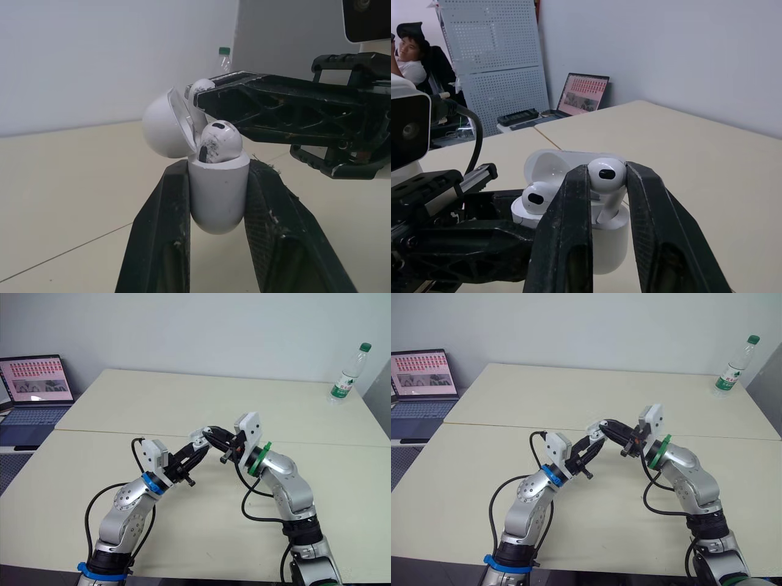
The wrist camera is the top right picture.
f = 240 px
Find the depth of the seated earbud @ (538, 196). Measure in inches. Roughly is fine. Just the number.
4

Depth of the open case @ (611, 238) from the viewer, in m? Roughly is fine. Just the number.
0.10

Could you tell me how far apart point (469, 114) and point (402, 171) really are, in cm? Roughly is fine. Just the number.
6

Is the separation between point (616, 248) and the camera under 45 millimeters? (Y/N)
N.

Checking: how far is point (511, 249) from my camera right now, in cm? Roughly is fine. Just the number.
9

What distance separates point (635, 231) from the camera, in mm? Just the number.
75

